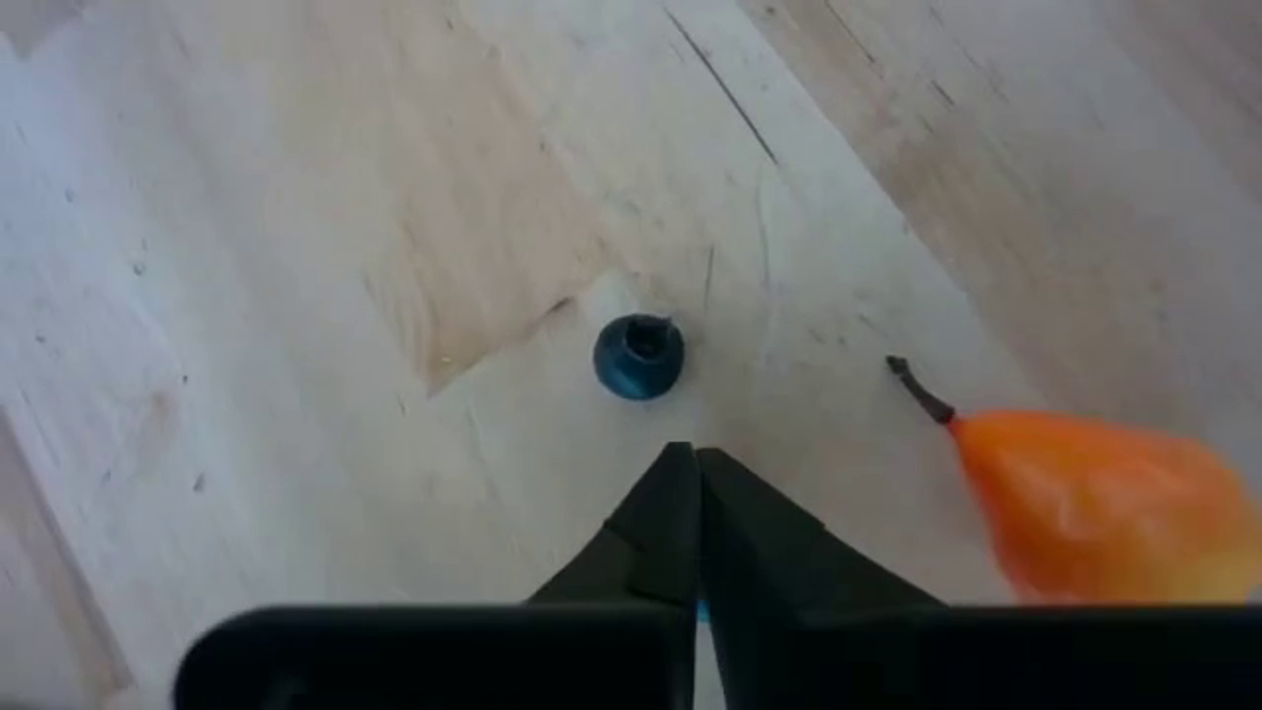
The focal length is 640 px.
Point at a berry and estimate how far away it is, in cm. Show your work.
Position in the image: (639, 357)
Edges: (592, 357), (683, 357)
Apparent size = 683 - 592 = 91 px
True size ≈ 1.6 cm
Depth = focal length × true size / apparent size = 640 × 1.6 / 91 = 11.3 cm
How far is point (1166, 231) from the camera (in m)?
0.101
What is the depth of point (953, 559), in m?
0.105
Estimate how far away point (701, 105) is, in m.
0.115
